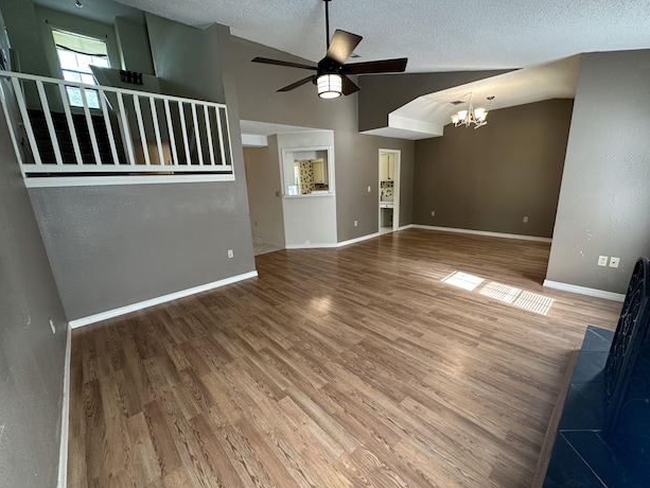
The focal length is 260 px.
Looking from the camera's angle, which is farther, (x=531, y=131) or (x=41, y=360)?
(x=531, y=131)

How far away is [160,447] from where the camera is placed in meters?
1.44

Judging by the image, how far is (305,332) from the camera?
2491mm

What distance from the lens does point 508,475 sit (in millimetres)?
1238

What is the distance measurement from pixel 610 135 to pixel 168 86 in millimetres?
6161

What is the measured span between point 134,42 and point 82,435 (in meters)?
6.42

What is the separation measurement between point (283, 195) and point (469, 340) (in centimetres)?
407

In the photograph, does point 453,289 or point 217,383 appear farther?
point 453,289

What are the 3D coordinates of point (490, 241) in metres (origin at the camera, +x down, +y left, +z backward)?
(-0.05, -3.66, -5.78)

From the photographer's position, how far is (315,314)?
112 inches

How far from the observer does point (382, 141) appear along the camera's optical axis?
614 centimetres

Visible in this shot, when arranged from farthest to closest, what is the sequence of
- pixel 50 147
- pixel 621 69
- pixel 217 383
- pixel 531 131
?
1. pixel 531 131
2. pixel 50 147
3. pixel 621 69
4. pixel 217 383

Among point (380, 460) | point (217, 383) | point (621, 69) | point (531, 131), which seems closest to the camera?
point (380, 460)

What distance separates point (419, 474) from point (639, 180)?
357 centimetres

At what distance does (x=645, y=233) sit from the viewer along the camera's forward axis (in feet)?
8.94

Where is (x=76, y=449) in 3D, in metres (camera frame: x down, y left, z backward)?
(1.13, 1.36, -1.44)

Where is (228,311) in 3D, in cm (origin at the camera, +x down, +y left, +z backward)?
(76, 108, -296)

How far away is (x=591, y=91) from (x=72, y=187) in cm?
535

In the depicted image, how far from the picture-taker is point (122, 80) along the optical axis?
451 cm

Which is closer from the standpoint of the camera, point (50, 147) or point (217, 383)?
point (217, 383)

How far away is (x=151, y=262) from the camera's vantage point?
311 cm

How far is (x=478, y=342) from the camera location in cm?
226

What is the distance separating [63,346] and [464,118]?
6.26m
